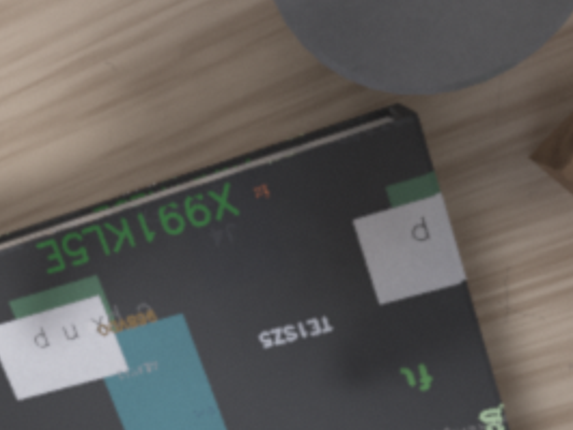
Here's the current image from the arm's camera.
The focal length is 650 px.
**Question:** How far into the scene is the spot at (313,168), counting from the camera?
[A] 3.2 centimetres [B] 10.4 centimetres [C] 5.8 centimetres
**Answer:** B

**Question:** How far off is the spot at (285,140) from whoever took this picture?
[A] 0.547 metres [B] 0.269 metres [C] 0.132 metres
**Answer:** C

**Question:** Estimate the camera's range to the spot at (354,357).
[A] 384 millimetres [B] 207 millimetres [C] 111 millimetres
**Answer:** C

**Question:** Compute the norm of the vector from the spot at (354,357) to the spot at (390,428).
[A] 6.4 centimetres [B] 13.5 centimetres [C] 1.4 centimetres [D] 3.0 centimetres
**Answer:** C

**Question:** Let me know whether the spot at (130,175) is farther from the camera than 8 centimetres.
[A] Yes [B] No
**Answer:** A

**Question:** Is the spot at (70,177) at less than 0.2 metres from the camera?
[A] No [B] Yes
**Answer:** B

